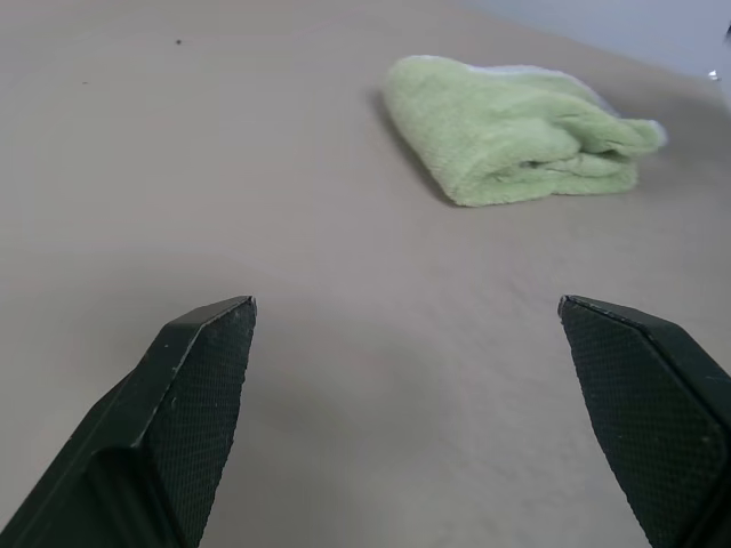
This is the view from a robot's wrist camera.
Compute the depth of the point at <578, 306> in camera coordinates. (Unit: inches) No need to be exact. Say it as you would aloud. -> four inches
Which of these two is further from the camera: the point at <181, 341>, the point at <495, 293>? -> the point at <495, 293>
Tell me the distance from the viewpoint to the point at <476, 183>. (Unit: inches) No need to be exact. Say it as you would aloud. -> ten inches
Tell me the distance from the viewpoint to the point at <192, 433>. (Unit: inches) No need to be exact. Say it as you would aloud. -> three inches
